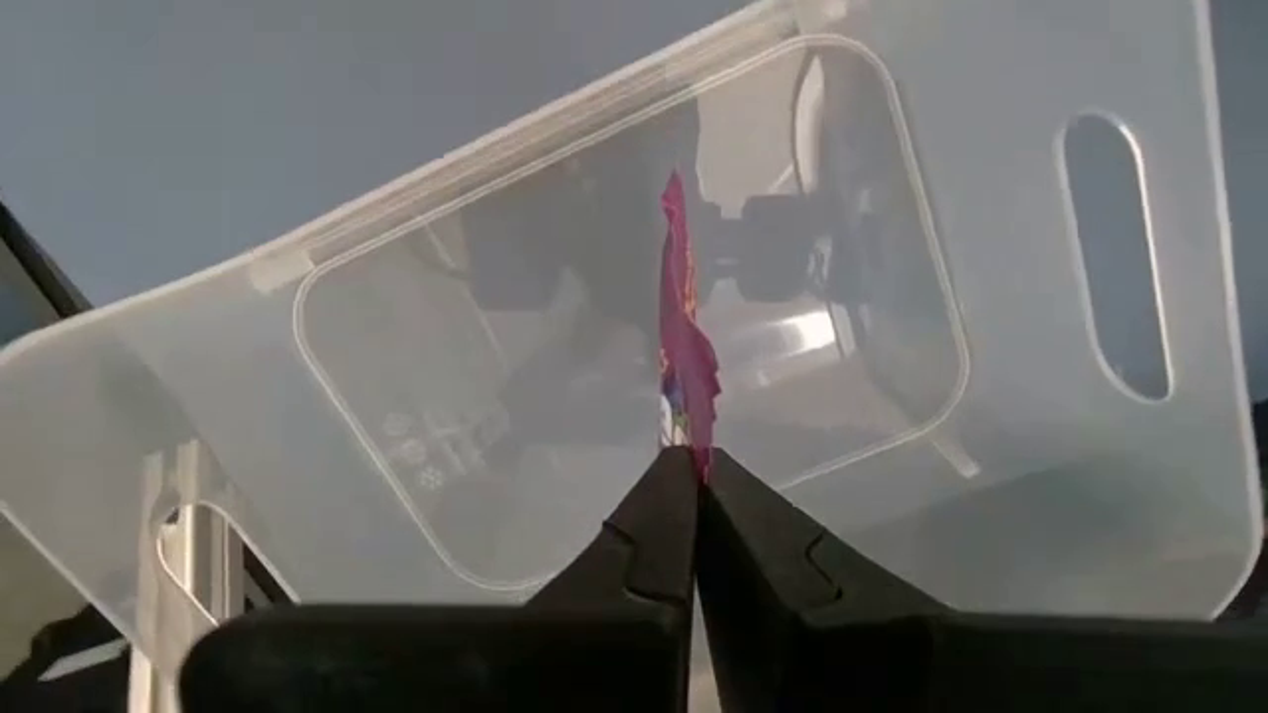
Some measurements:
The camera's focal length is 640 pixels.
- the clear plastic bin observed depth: 18.5 cm.
